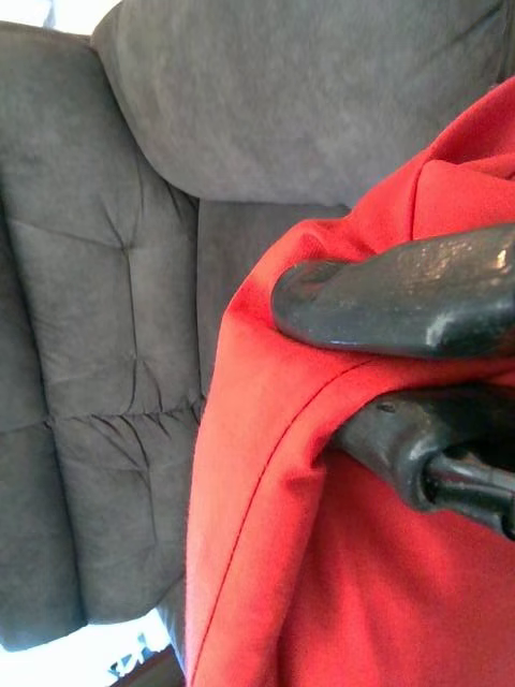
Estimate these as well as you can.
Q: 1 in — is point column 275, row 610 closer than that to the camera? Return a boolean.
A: false
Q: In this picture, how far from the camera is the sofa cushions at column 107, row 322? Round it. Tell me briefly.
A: Depth: 33 in.
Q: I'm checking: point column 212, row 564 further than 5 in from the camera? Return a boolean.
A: false
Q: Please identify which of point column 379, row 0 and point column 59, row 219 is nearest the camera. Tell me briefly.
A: Point column 379, row 0.
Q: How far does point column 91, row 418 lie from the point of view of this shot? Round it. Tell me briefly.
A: Estimated at 37 in.
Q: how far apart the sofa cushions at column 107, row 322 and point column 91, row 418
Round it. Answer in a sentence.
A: My estimate is 9 in.
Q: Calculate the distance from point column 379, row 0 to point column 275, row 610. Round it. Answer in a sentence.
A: I'd say 14 in.
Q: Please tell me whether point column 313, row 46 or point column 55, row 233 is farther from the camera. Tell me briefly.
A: Point column 55, row 233.
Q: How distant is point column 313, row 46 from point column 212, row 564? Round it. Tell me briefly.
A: Roughly 15 in.
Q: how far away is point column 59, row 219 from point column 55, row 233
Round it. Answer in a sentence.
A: My estimate is 1 in.
